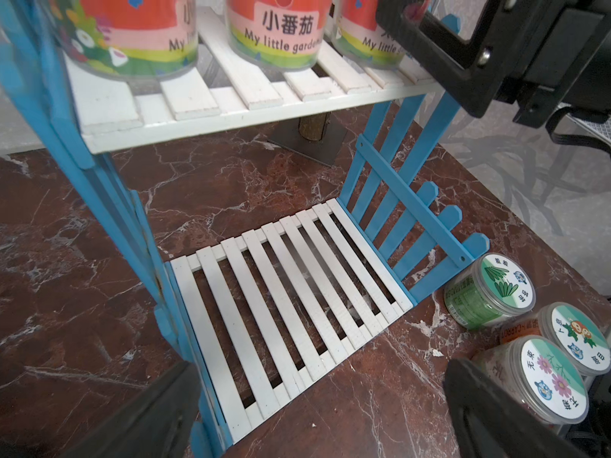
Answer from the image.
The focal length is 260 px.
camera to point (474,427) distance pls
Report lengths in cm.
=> approx. 7.7 cm
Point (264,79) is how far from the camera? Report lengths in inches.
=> approx. 5.4 in
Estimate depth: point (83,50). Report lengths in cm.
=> approx. 10.4 cm
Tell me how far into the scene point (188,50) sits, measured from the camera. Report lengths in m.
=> approx. 0.120 m
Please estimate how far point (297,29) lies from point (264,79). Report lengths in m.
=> approx. 0.028 m
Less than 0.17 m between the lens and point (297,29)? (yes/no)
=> yes
